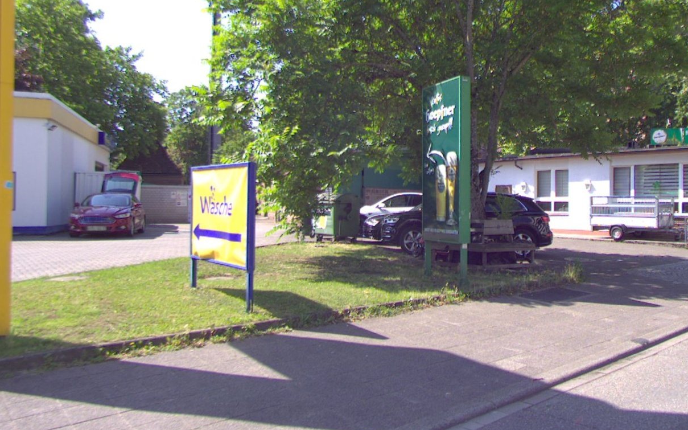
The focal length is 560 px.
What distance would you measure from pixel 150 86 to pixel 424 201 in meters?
43.5

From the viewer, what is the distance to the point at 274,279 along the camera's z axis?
8707mm

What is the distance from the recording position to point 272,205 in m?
10.7

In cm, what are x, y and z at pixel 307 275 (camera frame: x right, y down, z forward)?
(-57, 93, 908)

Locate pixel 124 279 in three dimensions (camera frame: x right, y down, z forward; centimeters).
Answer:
(-316, 90, 865)

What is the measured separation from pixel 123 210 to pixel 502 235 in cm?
1291

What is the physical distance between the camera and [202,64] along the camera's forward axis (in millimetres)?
10810

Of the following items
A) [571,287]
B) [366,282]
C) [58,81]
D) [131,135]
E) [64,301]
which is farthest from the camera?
[58,81]

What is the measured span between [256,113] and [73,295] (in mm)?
3693

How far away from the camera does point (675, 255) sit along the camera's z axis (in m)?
14.9

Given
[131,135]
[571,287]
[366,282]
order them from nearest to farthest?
[366,282] → [571,287] → [131,135]

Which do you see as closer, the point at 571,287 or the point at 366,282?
the point at 366,282

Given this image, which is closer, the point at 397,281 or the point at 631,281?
the point at 397,281

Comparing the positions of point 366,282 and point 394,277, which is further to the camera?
point 394,277

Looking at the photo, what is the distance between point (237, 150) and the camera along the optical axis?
9342 millimetres

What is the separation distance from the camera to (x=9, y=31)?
214 inches

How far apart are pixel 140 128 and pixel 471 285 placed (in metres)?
35.6

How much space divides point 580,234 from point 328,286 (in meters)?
16.3

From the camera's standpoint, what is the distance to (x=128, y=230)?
19185 millimetres

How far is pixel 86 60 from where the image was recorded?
44.5 metres

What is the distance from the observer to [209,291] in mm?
7804

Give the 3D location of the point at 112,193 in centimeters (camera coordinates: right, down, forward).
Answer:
(-797, -74, 2059)

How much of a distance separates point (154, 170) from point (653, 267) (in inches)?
1580
